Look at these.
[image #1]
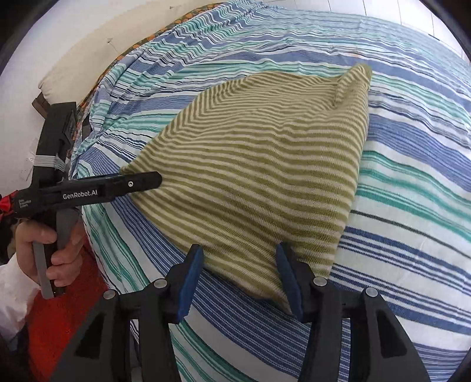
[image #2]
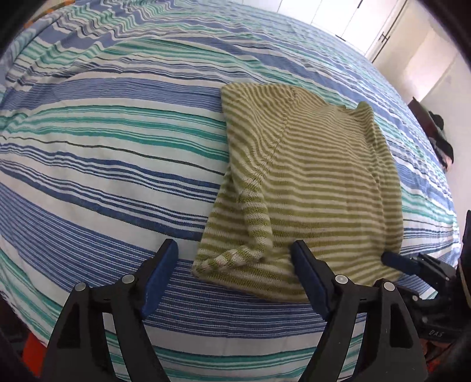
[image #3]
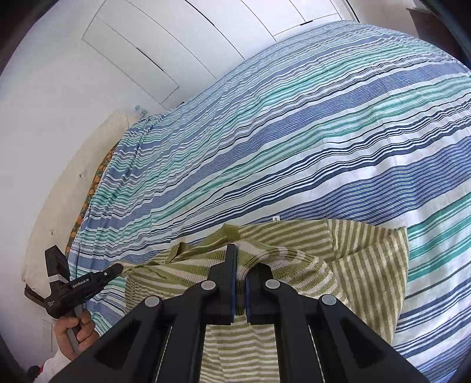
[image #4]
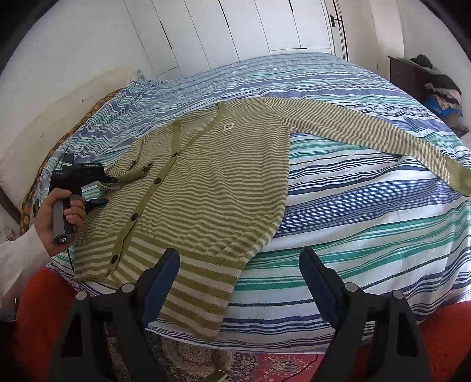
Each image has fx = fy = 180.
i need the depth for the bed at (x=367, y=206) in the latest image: About 162 millimetres
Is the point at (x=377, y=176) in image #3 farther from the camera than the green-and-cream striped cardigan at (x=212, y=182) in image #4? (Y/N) N
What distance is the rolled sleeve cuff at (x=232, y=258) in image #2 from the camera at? About 93 millimetres
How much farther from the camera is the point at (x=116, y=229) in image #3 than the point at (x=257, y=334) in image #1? 566 millimetres
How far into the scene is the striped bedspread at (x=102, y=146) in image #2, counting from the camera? About 133 millimetres
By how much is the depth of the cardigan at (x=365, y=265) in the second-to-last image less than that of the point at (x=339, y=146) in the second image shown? 46 millimetres
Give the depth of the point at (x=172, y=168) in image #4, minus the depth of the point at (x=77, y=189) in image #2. 225 millimetres
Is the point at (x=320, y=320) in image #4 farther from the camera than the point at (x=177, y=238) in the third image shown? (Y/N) N
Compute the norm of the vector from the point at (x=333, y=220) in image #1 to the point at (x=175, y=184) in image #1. About 126 millimetres
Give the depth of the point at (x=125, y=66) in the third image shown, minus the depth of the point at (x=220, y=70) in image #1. 1090 millimetres
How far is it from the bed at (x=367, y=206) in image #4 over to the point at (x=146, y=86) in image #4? About 1630 millimetres
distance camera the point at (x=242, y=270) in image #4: About 154 millimetres
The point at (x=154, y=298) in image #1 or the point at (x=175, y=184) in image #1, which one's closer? The point at (x=154, y=298) in image #1
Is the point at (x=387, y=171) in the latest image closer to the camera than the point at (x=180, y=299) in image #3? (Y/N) N
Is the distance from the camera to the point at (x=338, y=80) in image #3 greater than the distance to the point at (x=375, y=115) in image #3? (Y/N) Y
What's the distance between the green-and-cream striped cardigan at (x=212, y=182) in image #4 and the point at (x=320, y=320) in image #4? About 217 millimetres
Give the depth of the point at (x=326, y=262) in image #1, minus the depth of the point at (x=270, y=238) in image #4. -75 millimetres
